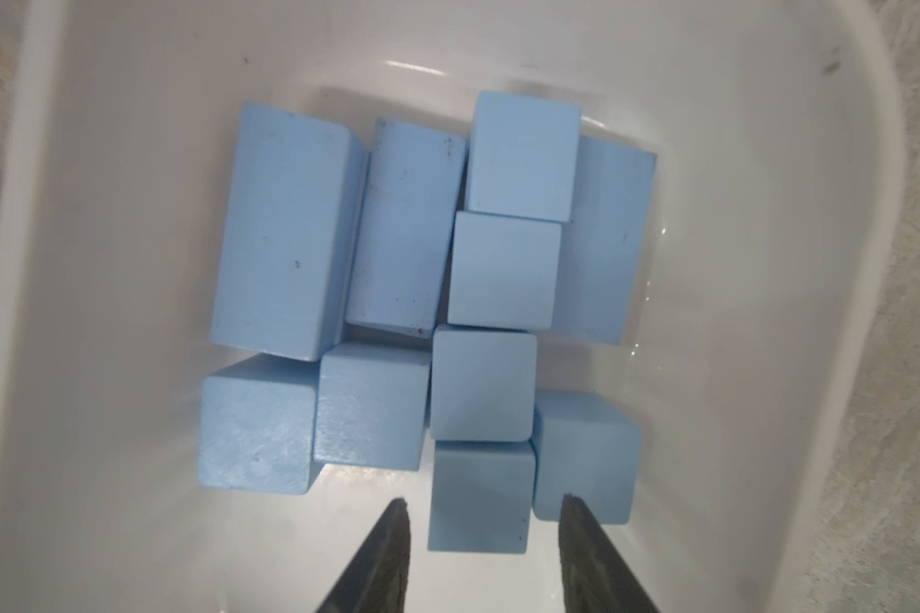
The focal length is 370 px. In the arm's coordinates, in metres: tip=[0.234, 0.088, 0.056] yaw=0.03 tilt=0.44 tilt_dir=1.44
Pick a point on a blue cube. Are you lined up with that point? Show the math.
Blue cube: at (477, 496)
Where the gripper would land: (484, 488)
Offset right in the image ≈ -0.002 m
Offset up in the image ≈ -0.002 m
Image right, in the arm's axes = (cos(yaw), sin(yaw)) = (cos(0.03), sin(0.03)) = (1.000, 0.030)
Image up, in the arm's axes = (-sin(yaw), cos(yaw)) = (-0.030, 1.000)
Move = offset right × image right + offset up × image up = -0.002 × (1.000, 0.030) + (-0.002) × (-0.030, 1.000) = (-0.002, -0.002) m
Goal = tip + move = (0.234, 0.088) + (-0.002, -0.002) = (0.232, 0.086) m
Distance to move = √((-0.002)² + (-0.002)²) = 0.003 m
Lined up (within 0.02 m)? 0.003 < 0.02, so yes
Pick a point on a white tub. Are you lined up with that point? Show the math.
White tub: at (145, 40)
Where the gripper would land: (484, 488)
Offset right in the image ≈ -0.071 m
Offset up in the image ≈ 0.101 m
Image right, in the arm's axes = (cos(yaw), sin(yaw)) = (cos(0.03), sin(0.03)) = (1.000, 0.030)
Image up, in the arm's axes = (-sin(yaw), cos(yaw)) = (-0.030, 1.000)
Move = offset right × image right + offset up × image up = -0.071 × (1.000, 0.030) + 0.101 × (-0.030, 1.000) = (-0.074, 0.099) m
Goal = tip + move = (0.234, 0.088) + (-0.074, 0.099) = (0.160, 0.187) m
Distance to move = √((-0.074)² + 0.099²) = 0.124 m
Lined up (within 0.02 m)? 0.124 ≥ 0.02, so no
